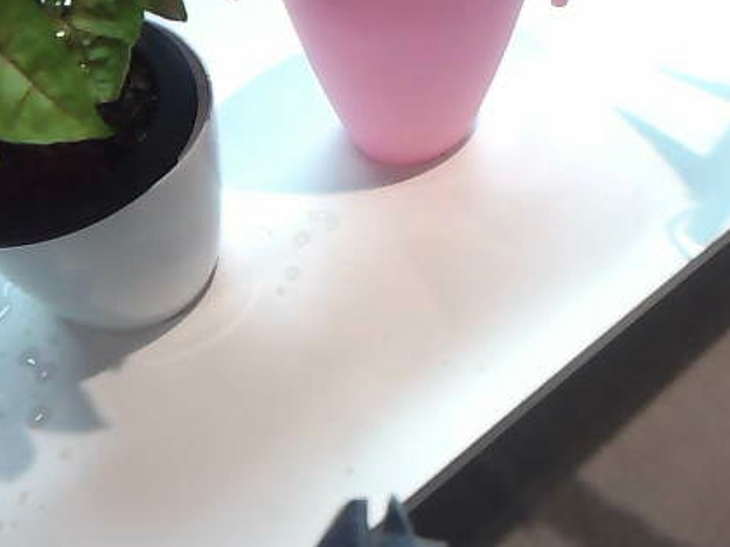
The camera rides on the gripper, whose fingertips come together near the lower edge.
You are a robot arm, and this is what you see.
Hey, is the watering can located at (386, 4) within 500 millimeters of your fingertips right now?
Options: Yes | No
Yes
